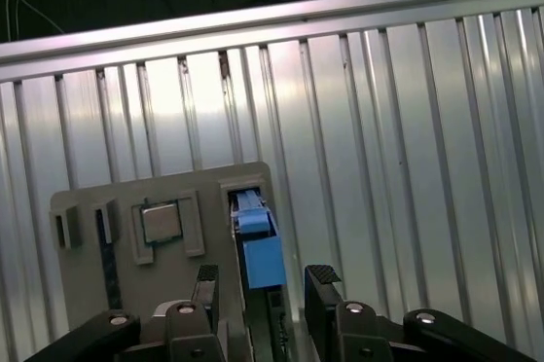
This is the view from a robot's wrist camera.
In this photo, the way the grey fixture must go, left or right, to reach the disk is right.
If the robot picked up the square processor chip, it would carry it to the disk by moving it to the right in the frame.
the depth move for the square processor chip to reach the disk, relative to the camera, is closer
